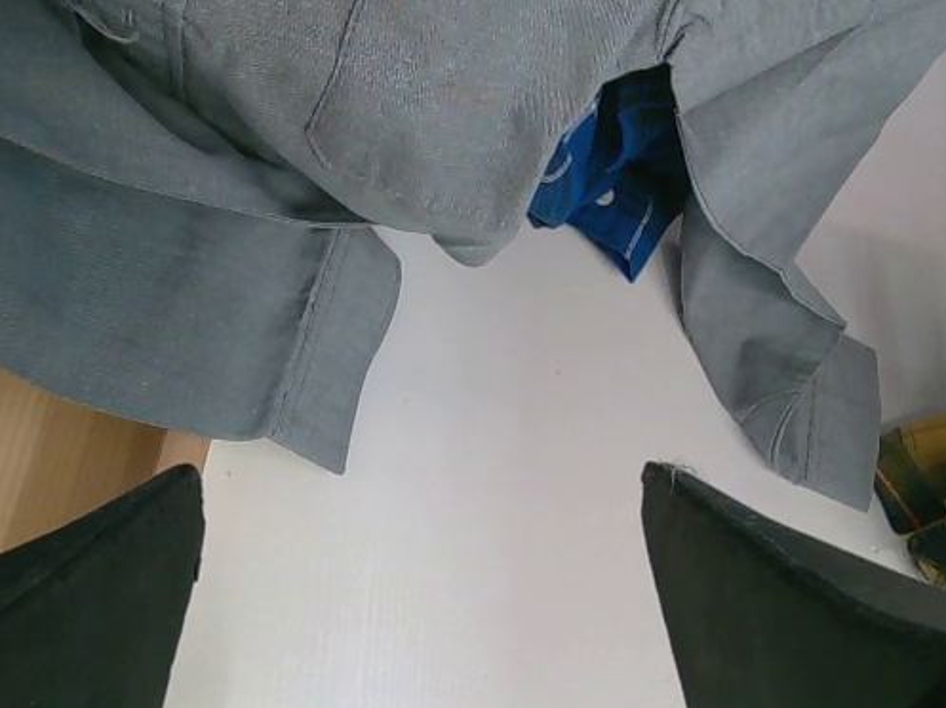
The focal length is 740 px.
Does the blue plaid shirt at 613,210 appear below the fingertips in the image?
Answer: No.
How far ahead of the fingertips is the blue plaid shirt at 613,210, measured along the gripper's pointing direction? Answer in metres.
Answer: The blue plaid shirt at 613,210 is 0.245 metres ahead.
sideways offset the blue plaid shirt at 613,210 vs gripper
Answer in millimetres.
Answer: Just about 100 millimetres to the right.
